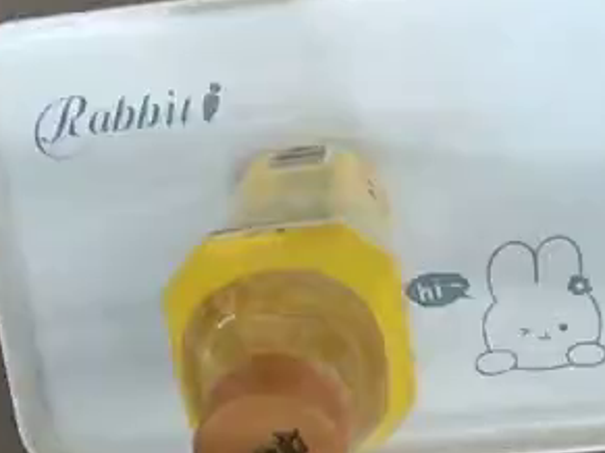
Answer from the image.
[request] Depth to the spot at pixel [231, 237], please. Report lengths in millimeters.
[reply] Roughly 199 mm from the viewpoint.
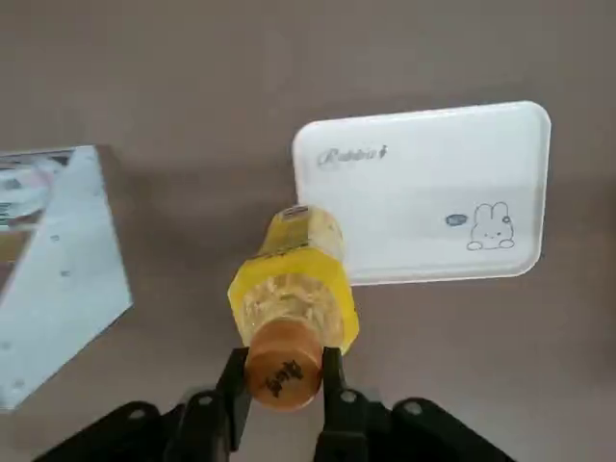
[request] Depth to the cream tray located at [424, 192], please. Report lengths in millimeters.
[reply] Roughly 476 mm from the viewpoint.
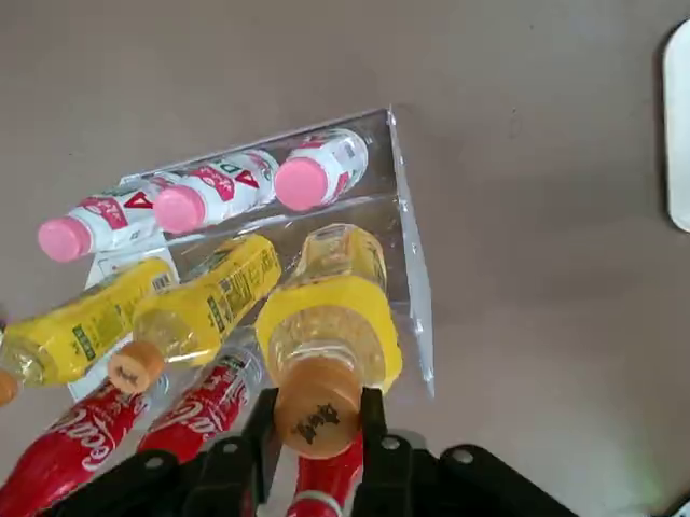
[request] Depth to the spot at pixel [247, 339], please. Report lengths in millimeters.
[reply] Roughly 392 mm from the viewpoint.
